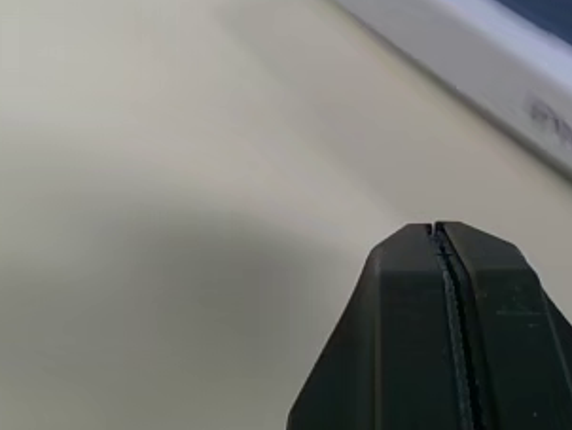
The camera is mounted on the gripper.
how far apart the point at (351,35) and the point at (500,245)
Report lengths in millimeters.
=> 96 mm
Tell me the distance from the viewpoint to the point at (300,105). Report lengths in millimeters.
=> 158 mm
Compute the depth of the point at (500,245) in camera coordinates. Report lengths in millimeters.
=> 81 mm
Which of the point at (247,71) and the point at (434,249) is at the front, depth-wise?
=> the point at (434,249)
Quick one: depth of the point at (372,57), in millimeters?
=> 163 mm
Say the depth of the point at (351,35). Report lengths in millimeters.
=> 166 mm
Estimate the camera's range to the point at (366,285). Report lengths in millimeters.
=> 76 mm
